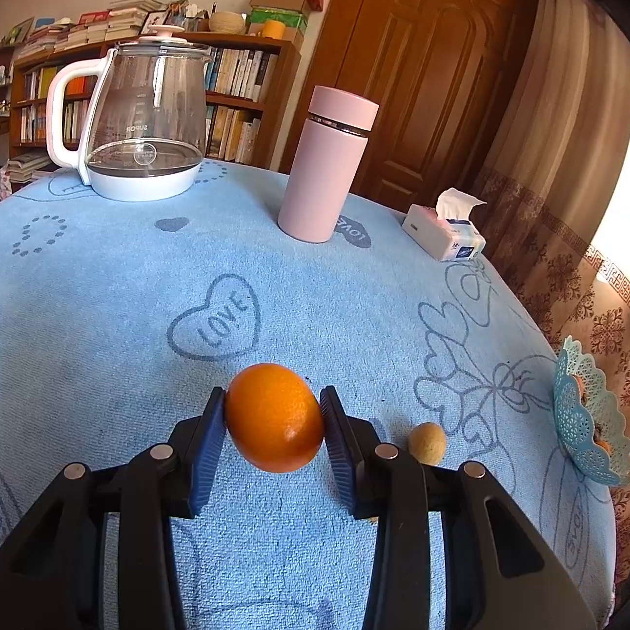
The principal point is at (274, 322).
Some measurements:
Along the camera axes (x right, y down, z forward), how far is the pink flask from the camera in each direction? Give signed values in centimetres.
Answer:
(5.5, -16.3, 23.0)
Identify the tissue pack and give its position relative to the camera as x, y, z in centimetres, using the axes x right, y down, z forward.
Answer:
(24.9, -10.9, 35.1)
